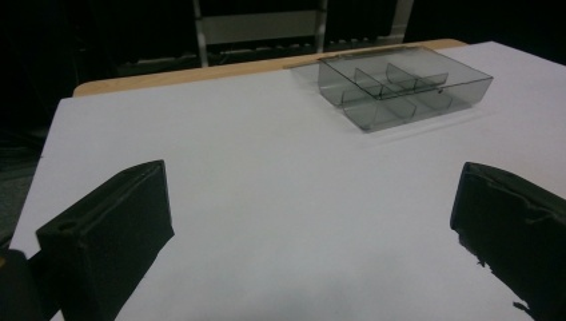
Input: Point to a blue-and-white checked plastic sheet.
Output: There isn't a blue-and-white checked plastic sheet in this view.
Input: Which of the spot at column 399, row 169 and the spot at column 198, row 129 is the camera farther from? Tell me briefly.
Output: That would be the spot at column 198, row 129.
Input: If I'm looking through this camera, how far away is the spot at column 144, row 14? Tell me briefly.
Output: Approximately 1557 millimeters.
